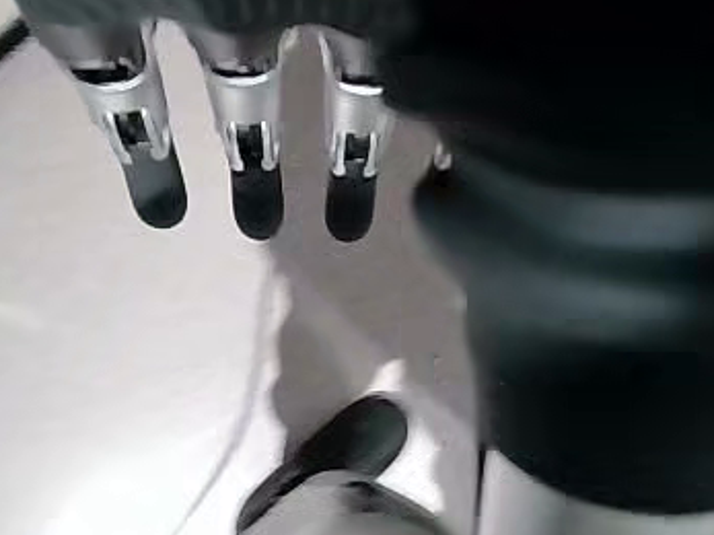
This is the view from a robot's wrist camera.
Point column 3, row 38 to point column 307, row 89, how far (cm)? Leave out the unit. 26.8
Depth of point column 227, row 247 from the viewer (cm)? Leave out the unit. 57.7
What depth would a depth sensor at the camera report for point column 114, row 204 (cm)? Leave out the unit. 56.6
What's the distance from my viewpoint to point column 3, row 38 (cm)? Leave out the unit. 57.8
How far does the camera sit from point column 426, row 433 (cm)? Leave out the unit. 57.7
Find the depth of point column 175, row 73. Answer in cm. Leave out the unit. 60.4
